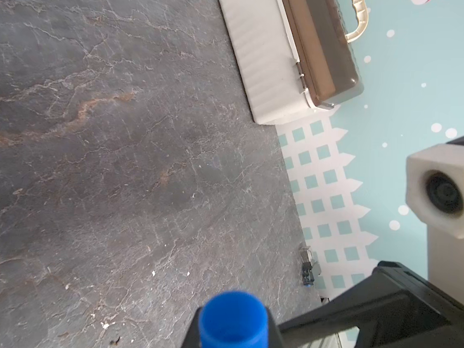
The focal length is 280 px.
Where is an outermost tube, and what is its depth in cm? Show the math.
Position in the image: (232, 320)
Edge pixels: (200, 336), (267, 336)
Span in pixels = 267 − 200 = 67 px
Physical span ≈ 1.6 cm
Distance from the camera = focal length × physical span ÷ span in pixels = 280 × 1.6 ÷ 67 = 6.7 cm
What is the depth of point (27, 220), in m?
0.211
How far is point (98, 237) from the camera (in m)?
0.253
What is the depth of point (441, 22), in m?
0.566
